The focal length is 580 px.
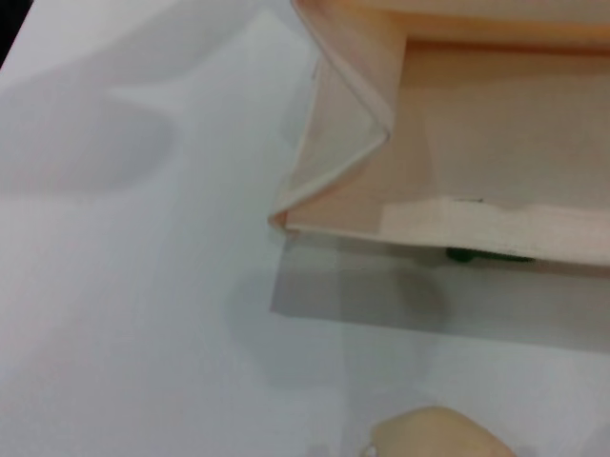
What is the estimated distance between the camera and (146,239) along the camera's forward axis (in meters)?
0.255

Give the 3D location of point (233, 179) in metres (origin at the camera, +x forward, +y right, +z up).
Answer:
(0.273, -0.037, 0.024)

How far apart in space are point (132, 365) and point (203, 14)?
8.43 inches

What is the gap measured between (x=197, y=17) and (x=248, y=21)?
30mm

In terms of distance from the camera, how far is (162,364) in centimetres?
22.4

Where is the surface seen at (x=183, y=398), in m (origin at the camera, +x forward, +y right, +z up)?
(0.217, -0.048, -0.063)

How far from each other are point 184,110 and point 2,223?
101mm

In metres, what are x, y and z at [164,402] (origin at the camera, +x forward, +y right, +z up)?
(0.216, -0.055, -0.064)

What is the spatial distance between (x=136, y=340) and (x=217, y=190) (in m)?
0.077

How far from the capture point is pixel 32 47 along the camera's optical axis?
32.7 cm

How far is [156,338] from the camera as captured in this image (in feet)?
0.753

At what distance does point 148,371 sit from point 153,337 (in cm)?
1.4

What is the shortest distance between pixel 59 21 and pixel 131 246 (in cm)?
16.8

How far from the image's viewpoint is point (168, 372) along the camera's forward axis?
0.222 meters

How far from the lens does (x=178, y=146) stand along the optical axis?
284 mm

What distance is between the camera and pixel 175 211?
0.261 meters

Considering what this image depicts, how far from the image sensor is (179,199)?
0.869ft

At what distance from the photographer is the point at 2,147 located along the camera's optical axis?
28.5 cm
